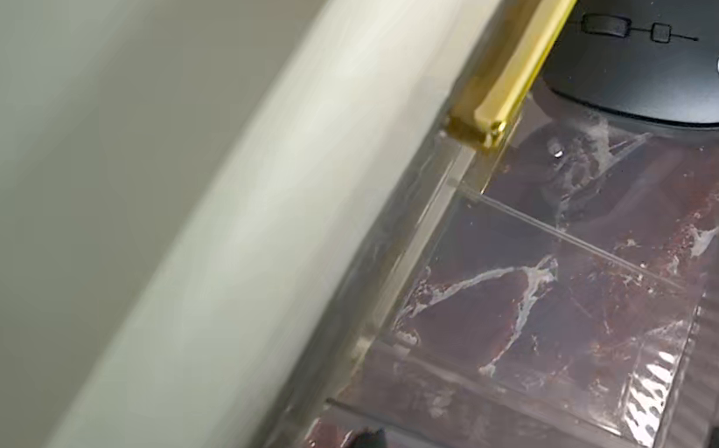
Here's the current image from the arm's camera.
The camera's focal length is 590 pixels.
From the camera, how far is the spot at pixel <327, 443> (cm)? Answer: 31.4
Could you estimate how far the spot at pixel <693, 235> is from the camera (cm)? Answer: 28.3
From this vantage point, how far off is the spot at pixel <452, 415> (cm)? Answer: 30.4
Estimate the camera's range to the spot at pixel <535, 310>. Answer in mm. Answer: 298
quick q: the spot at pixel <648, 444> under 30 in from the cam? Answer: Yes.
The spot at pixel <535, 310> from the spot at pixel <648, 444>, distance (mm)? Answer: 85
